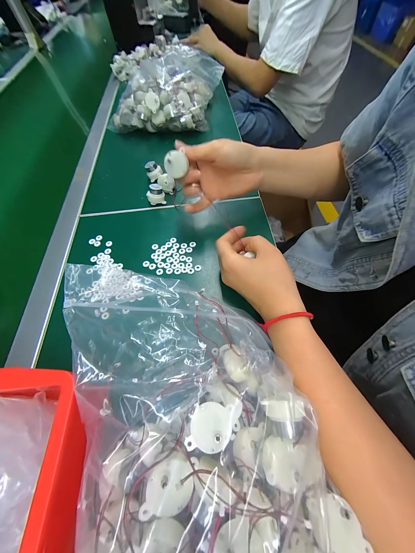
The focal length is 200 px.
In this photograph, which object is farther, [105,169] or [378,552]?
[105,169]

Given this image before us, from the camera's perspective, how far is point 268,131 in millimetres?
739

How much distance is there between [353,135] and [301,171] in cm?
7.3

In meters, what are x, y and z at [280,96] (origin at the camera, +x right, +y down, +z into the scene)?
(0.273, -0.675, 0.760)

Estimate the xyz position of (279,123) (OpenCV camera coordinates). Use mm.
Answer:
(271, -575, 759)

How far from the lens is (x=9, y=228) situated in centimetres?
77.7

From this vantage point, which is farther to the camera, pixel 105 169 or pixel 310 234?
pixel 105 169

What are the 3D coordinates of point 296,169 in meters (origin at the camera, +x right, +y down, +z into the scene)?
(0.135, -0.163, 0.308)

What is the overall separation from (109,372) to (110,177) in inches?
16.97

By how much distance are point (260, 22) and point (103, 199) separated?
863mm

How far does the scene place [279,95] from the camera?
759 mm

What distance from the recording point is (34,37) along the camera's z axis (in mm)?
910

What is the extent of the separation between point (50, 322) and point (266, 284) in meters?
0.309

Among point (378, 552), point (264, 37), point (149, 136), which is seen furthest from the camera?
point (264, 37)

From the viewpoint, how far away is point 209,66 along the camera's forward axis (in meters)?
0.556

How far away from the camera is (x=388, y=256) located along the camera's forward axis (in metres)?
0.226

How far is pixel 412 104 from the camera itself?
0.597 ft

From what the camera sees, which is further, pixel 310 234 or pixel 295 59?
pixel 295 59

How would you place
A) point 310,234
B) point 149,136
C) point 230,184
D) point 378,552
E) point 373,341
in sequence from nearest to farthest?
point 378,552
point 373,341
point 230,184
point 310,234
point 149,136

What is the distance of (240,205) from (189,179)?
0.415ft

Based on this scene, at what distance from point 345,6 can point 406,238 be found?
830mm

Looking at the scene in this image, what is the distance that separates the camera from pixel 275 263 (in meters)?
0.230

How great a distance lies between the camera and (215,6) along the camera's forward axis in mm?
729
